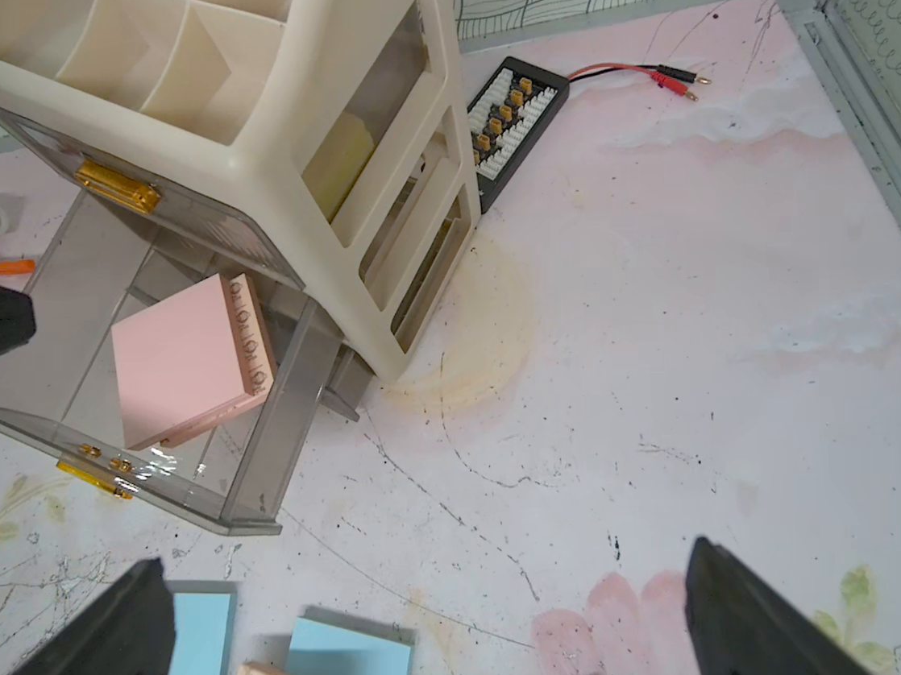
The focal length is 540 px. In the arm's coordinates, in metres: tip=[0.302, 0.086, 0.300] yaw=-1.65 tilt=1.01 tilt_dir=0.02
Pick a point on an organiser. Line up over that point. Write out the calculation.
Organiser: pixel (198, 26)
Spot straight below the gripper: (502, 612)
Gap right in the image: about -0.098 m
Gap up in the image: about 0.190 m
Image right, in the arm's axes = (cos(yaw), sin(yaw)) = (cos(-1.65), sin(-1.65)) = (-0.079, -0.997)
Image up, in the arm's axes = (-sin(yaw), cos(yaw)) = (0.997, -0.079)
Move = gap right * image right + gap up * image up = -0.098 * (-0.079, -0.997) + 0.190 * (0.997, -0.079) = (0.197, 0.083) m
Goal = tip + move = (0.302, 0.086) + (0.197, 0.083) = (0.499, 0.169) m
Distance to move = sqrt(0.197^2 + 0.083^2) = 0.214 m
Lined up already (within 0.02 m)? 0.214 >= 0.02, so no
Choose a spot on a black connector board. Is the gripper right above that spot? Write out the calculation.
Black connector board: pixel (521, 97)
Spot straight below the gripper: (502, 612)
Gap right in the image: about 0.045 m
Gap up in the image: about 0.374 m
Image right, in the arm's axes = (cos(yaw), sin(yaw)) = (cos(-1.65), sin(-1.65)) = (-0.079, -0.997)
Image up, in the arm's axes = (-sin(yaw), cos(yaw)) = (0.997, -0.079)
Move = gap right * image right + gap up * image up = 0.045 * (-0.079, -0.997) + 0.374 * (0.997, -0.079) = (0.369, -0.074) m
Goal = tip + move = (0.302, 0.086) + (0.369, -0.074) = (0.671, 0.012) m
Distance to move = sqrt(0.369^2 + (-0.074)^2) = 0.376 m
Lined up (within 0.02 m)? 0.376 >= 0.02, so no
